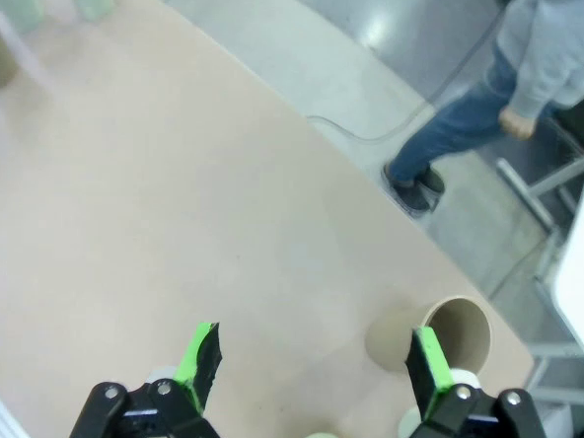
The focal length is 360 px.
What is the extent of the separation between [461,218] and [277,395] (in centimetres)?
140.8

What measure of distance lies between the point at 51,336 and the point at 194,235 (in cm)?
23.8

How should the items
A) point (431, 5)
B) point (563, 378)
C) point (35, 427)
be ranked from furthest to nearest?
point (431, 5)
point (563, 378)
point (35, 427)

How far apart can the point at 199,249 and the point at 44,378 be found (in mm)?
279

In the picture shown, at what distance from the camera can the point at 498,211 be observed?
62.49 inches

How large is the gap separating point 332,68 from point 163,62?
1325 millimetres

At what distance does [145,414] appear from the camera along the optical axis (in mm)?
82

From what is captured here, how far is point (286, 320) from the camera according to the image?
0.426 metres

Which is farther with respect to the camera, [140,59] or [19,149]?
[140,59]

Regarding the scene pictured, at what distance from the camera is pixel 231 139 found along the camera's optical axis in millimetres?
477

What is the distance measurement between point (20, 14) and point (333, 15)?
1.718m

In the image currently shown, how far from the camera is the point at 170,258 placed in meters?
0.422

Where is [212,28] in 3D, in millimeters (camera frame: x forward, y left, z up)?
(1615, 406, 979)

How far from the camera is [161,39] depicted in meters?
0.504

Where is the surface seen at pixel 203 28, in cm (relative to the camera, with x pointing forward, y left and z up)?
(160.9, 45.2, 98.0)

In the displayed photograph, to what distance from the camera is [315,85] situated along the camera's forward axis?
160.3 centimetres

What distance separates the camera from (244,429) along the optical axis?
38.0 cm

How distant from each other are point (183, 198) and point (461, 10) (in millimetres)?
2530

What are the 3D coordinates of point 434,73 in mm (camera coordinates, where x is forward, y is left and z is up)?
(1772, -797, 816)

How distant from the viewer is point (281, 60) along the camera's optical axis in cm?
161.5

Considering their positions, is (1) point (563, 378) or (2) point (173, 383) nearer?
(2) point (173, 383)

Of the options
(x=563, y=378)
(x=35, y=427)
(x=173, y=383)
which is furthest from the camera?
(x=563, y=378)

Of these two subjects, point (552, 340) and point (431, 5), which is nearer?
point (552, 340)
